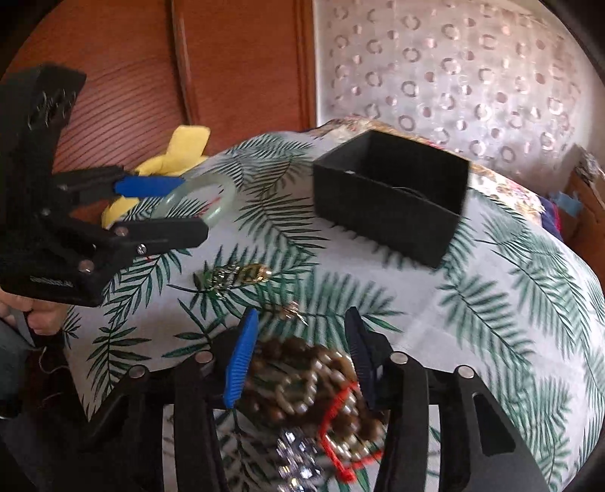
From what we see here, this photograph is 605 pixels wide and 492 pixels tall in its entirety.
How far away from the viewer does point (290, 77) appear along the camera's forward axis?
0.967m

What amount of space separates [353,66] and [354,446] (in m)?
2.327

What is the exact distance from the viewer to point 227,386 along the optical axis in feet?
0.218

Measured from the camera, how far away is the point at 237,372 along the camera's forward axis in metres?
0.077

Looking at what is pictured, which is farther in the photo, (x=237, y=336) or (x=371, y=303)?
(x=371, y=303)

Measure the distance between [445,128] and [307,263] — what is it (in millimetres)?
2024

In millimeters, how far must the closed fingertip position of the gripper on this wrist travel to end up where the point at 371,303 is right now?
55

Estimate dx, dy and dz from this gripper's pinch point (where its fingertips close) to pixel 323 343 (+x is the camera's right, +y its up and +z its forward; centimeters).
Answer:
(1.3, -1.9, 1.0)

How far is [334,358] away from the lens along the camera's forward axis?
0.115 metres

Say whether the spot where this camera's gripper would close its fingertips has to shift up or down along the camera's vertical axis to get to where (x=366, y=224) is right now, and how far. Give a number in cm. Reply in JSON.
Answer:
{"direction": "up", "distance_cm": 6.3}

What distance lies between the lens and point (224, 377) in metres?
0.070

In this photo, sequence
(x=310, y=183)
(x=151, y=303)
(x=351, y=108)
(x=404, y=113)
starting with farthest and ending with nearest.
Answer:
(x=351, y=108), (x=404, y=113), (x=310, y=183), (x=151, y=303)

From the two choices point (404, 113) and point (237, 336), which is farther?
point (404, 113)

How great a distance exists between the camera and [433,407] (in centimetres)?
10.1

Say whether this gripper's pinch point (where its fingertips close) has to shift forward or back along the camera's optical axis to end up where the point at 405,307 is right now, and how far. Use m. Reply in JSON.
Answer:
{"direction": "forward", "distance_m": 0.022}

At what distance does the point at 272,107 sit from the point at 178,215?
3.344 ft

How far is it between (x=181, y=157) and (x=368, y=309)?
23.67 inches

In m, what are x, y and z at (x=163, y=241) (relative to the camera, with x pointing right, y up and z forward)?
(-0.068, 0.007, 0.101)

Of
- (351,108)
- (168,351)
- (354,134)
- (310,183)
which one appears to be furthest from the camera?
(351,108)

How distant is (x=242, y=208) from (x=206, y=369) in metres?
0.197

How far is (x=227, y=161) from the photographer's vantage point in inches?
13.31

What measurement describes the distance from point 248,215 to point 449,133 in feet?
6.595

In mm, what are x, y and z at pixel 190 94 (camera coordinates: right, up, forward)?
(-408, 589, 630)

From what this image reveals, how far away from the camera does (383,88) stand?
1534 mm

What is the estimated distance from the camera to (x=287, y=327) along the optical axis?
0.149 metres

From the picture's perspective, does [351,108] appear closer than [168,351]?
No

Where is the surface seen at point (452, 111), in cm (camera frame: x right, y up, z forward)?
(120.4, 115.0, 130.3)
